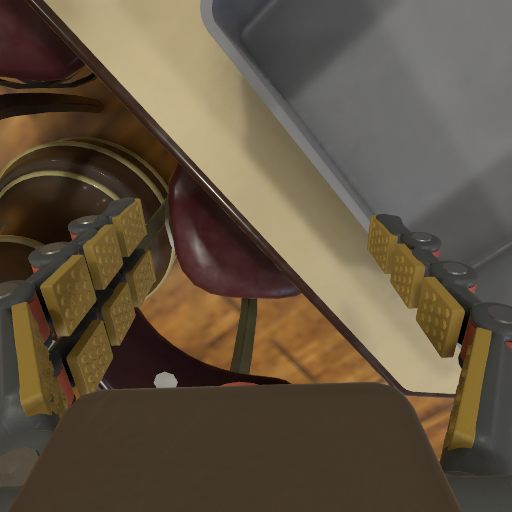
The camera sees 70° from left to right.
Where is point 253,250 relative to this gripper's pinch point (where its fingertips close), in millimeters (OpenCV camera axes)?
(-6, -6, 546)

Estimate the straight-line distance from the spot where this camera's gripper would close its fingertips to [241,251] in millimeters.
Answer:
548

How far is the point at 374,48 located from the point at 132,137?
2.972 ft

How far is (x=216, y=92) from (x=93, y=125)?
87.4cm

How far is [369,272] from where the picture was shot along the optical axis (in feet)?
1.43

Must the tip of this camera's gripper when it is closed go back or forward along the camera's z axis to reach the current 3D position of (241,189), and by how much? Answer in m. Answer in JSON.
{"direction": "forward", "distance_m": 0.224}

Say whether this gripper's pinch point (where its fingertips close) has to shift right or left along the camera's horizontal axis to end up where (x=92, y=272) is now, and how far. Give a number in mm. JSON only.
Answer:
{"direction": "left", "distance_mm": 59}

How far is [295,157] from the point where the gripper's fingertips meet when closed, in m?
0.23

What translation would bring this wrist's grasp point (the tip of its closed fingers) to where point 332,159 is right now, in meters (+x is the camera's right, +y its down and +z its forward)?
(0.078, -0.094, 0.204)

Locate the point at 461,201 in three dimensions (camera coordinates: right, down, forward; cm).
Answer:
(22.3, -5.9, 39.4)

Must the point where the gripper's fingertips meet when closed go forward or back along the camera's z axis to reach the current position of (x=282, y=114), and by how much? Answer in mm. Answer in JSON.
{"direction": "forward", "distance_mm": 70}

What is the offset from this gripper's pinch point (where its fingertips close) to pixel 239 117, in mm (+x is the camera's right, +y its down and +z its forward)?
(-17, -133, 193)

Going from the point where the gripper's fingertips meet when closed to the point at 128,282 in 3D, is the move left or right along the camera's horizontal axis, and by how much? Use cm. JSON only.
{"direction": "left", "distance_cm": 5.7}

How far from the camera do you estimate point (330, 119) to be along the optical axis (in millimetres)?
360

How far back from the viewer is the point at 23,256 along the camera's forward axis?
0.72 metres

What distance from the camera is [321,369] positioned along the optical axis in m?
1.46

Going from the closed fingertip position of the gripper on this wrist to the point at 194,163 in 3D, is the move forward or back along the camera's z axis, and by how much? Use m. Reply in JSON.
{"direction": "forward", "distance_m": 0.213}

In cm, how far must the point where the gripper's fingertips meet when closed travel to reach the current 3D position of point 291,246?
25.5

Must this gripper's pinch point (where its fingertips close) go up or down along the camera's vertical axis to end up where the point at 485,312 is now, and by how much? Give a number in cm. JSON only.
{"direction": "down", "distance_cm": 2.0}

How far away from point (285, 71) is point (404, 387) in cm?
43.7
